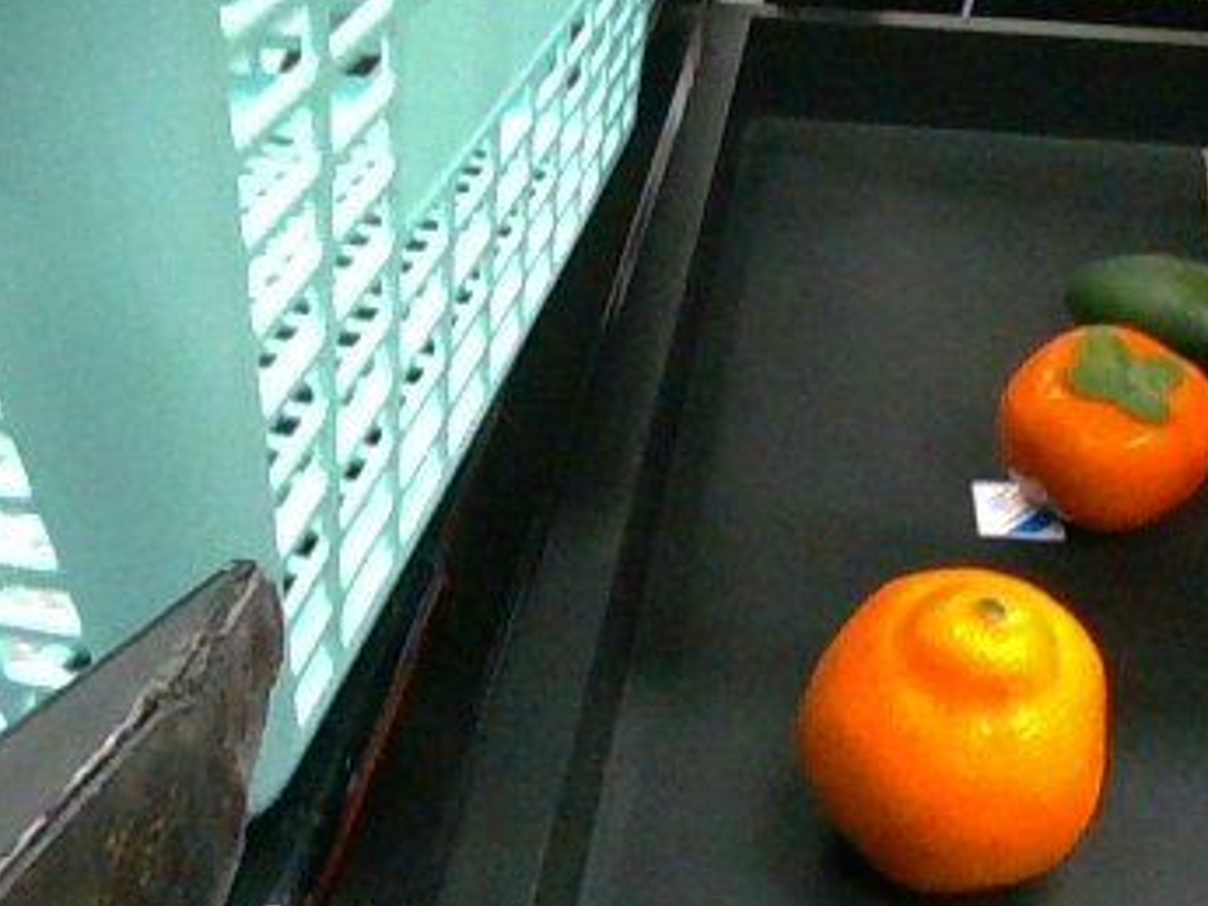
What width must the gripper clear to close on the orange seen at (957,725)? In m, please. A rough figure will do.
about 0.09 meters

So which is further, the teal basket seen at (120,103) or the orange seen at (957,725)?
the orange

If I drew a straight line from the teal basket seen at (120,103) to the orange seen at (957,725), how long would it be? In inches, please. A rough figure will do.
about 12 inches

